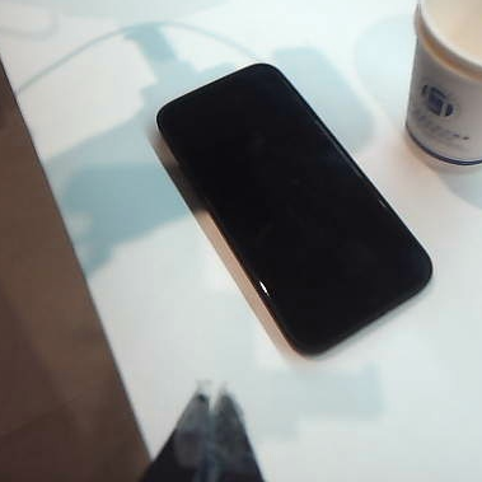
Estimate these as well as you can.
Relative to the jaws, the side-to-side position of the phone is 0.8 in right.
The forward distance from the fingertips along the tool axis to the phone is 7.4 in.
